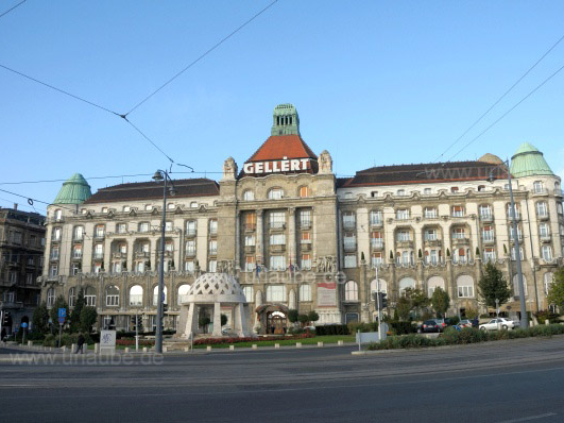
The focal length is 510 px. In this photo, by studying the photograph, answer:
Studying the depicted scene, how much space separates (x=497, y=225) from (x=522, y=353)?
5768cm

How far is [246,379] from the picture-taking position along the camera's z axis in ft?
55.2

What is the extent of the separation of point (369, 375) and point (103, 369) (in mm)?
11691

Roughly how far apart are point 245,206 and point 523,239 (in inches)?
1646

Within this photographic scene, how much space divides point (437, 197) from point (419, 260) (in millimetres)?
10543

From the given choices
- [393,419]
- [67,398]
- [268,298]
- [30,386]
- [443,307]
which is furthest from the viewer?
[268,298]

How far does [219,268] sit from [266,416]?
222 feet

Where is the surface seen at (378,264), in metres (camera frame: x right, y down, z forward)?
(14.66, 7.98, 76.26)

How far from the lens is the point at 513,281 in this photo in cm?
7146

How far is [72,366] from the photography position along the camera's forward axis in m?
24.1

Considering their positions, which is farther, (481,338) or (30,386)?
(481,338)

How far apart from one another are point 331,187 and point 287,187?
7.26m

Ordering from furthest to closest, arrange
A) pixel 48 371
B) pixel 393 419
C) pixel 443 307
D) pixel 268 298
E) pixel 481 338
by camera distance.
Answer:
pixel 268 298
pixel 443 307
pixel 481 338
pixel 48 371
pixel 393 419

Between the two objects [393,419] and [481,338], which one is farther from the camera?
[481,338]

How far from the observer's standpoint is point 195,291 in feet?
151

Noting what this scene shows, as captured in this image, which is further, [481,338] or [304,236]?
[304,236]

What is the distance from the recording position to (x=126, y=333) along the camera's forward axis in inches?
2495

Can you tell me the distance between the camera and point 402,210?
78.2m

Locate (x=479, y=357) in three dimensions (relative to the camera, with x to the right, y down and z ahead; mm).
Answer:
(8140, 6019, 20619)

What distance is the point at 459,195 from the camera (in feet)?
249

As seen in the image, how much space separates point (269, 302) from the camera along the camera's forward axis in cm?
7476

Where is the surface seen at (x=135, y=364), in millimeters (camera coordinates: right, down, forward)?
(-7246, 7545, 25215)

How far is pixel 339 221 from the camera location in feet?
260
